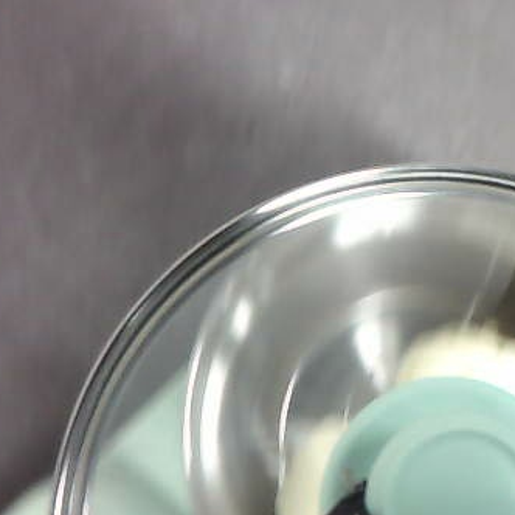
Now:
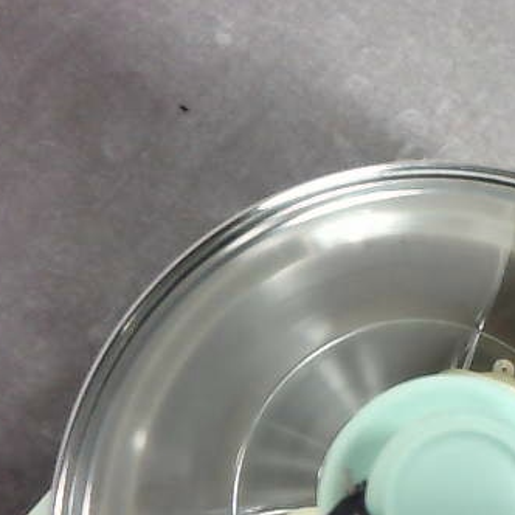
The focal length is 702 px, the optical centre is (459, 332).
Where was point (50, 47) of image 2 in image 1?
[145, 72]
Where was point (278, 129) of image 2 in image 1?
[324, 148]
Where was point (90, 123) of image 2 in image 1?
[174, 134]
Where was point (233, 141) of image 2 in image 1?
[287, 156]
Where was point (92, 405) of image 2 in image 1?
moved
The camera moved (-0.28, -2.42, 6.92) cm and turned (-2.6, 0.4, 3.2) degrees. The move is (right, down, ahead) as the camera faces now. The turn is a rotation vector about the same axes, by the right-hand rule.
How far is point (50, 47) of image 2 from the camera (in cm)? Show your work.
Same point in image 1: (145, 72)
Lens distortion: small
Without the rotation = (145, 72) rotated by (2.6, -0.4, -3.2) degrees = (118, 53)
Disparity in x = 118 - 50 = 68 px
Pixels from centre = 118 - 459 = -341 px
Depth = (focal length * move right - pixels from centre * move ahead) / disparity = (702 * (-0.28) - (-341) * 6.92) / 68 = (-196.56 - (-2359.72)) / 68 = 2163.16 / 68 = 31.8 cm
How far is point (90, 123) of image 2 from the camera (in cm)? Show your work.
Same point in image 1: (174, 134)
Lens distortion: small
Without the rotation = (174, 134) rotated by (2.6, -0.4, -3.2) degrees = (153, 115)
Disparity in x = 153 - 90 = 63 px
Pixels from centre = 153 - 459 = -306 px
Depth = (focal length * move right - pixels from centre * move ahead) / disparity = (702 * (-0.28) - (-306) * 6.92) / 63 = (-196.56 - (-2117.52)) / 63 = 1920.96 / 63 = 30.5 cm
